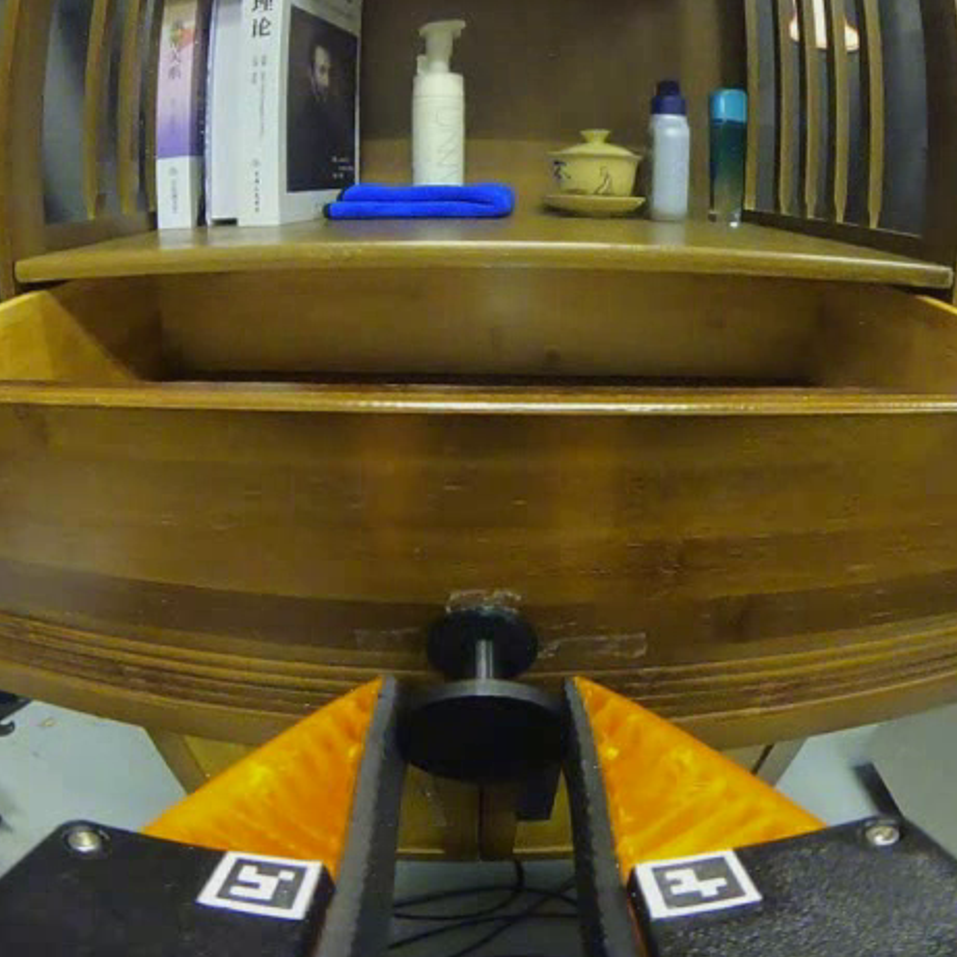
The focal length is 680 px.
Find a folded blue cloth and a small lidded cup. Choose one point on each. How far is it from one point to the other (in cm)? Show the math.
Folded blue cloth: pixel (420, 200), depth ≈ 48.0 cm
Small lidded cup: pixel (596, 171), depth ≈ 50.0 cm
Offset in the image plane ≈ 14.1 cm
Depth offset = 50.0 - 48.0 = 2.0 cm
Total distance = sqrt(offset in the image plane^2 + depth offset^2) = sqrt(14.1^2 + 2.0^2) = 14.2 cm
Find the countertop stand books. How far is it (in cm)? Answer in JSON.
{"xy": [264, 88], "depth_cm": 41.1}
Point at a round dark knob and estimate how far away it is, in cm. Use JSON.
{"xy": [482, 715], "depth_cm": 11.9}
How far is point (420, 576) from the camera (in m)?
0.149
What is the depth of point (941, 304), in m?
0.302
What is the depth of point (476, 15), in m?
0.559
